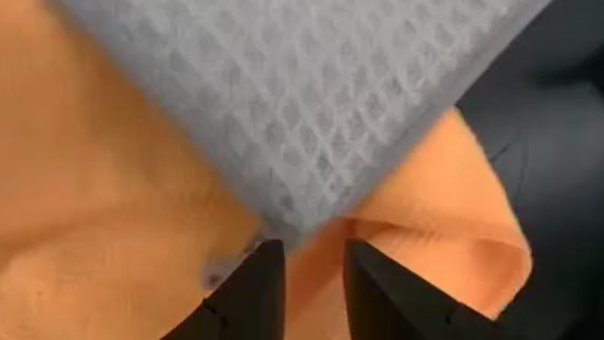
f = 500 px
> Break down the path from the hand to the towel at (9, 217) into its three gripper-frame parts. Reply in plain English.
The towel at (9, 217) is 5.7 cm left, 1.8 cm up and 1.5 cm back.
